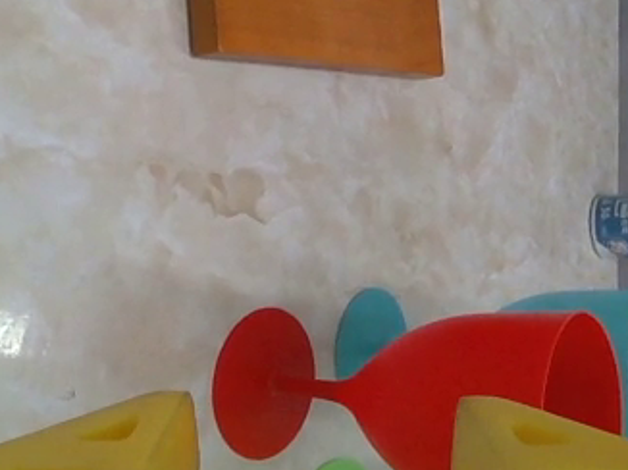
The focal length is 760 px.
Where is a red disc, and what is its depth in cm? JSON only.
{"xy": [266, 349], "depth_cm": 38.8}
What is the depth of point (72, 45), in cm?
31.5
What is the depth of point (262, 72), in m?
0.41
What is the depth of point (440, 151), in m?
0.55
